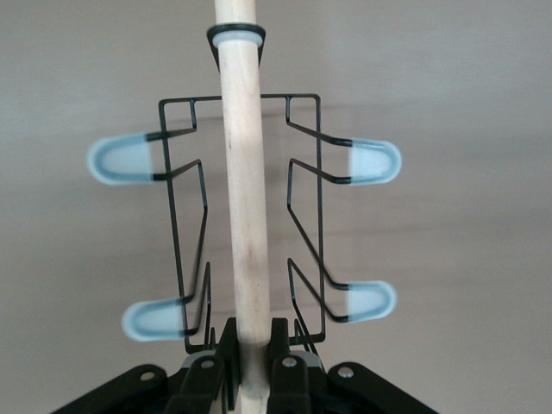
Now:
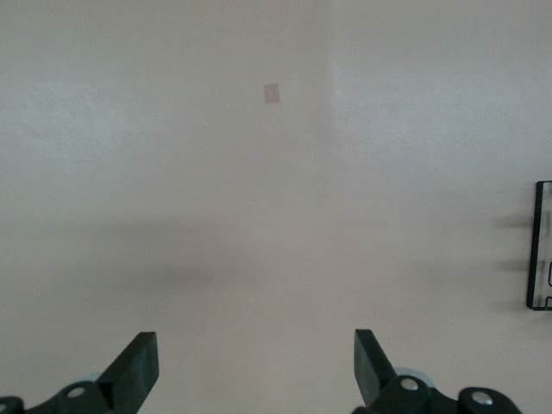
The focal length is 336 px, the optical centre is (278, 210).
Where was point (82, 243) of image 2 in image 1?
[6, 295]
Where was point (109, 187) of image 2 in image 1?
[26, 219]
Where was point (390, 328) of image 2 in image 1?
[434, 367]
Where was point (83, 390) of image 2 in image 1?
on the gripper
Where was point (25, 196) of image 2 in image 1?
out of view
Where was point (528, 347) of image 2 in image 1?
out of view
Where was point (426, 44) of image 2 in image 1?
out of view
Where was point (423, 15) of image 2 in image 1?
out of view
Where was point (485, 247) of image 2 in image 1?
out of view
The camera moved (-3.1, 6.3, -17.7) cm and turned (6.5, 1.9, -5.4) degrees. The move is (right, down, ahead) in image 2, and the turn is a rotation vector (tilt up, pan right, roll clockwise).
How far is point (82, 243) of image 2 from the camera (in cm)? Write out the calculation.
Same point in image 1: (6, 295)
Lens distortion: small
With the camera's turn undone = (6, 295) rotated by (-6.5, -1.9, 5.4) degrees = (-31, 311)
Shift in x = -31 - 82 = -113 px
Pixels from centre = -31 - 278 = -309 px
Depth = (focal length × move right - pixels from centre × move ahead) / shift = (336 × (-3.1) - (-309) × (-17.7)) / (-113) = (-1041.6 - 5469.3) / (-113) = -6510.9 / (-113) = 57.6 cm
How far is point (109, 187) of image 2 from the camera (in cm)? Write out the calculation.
Same point in image 1: (26, 219)
Lens distortion: small
With the camera's turn undone = (26, 219) rotated by (-6.5, -1.9, 5.4) degrees = (5, 233)
Shift in x = 5 - 109 = -104 px
Pixels from centre = 5 - 278 = -273 px
Depth = (focal length × move right - pixels from centre × move ahead) / shift = (336 × (-3.1) - (-273) × (-17.7)) / (-104) = (-1041.6 - 4832.1) / (-104) = -5873.7 / (-104) = 56.5 cm
